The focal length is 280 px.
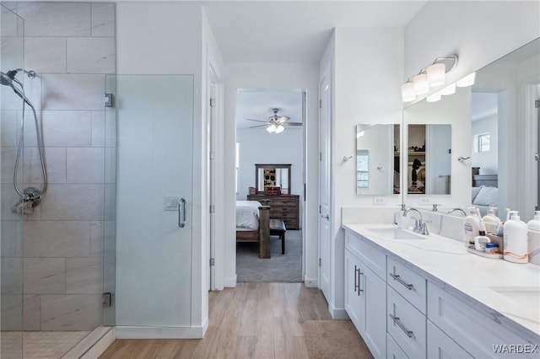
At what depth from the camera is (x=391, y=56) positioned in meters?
2.55

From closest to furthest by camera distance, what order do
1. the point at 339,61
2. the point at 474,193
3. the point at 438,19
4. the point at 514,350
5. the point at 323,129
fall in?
the point at 514,350, the point at 474,193, the point at 438,19, the point at 339,61, the point at 323,129

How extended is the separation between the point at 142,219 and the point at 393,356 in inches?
77.5

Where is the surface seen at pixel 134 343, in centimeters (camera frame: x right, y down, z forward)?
(-105, 127, 217)

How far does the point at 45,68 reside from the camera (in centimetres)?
222

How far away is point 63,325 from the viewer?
223 cm

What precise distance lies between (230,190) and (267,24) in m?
1.77

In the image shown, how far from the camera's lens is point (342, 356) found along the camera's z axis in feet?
6.53

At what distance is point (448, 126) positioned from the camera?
2.05 m

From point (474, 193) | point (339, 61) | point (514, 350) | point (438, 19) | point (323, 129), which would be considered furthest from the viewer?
point (323, 129)

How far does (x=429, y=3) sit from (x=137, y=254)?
303 centimetres

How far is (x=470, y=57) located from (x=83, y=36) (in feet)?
9.30

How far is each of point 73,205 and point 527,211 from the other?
2964 millimetres

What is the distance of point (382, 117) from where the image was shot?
8.38 feet

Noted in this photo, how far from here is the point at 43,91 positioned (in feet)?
7.23

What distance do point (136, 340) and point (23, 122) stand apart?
72.8 inches

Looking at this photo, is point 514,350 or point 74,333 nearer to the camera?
point 514,350

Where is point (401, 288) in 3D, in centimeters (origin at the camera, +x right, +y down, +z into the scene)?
(70, 58, 149)

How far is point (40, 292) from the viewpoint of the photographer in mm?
2215

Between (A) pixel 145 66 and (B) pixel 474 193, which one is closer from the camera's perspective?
(B) pixel 474 193

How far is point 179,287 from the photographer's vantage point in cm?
225

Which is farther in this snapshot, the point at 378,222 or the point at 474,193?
the point at 378,222

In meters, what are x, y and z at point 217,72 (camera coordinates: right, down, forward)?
(-0.54, -1.11, 2.89)
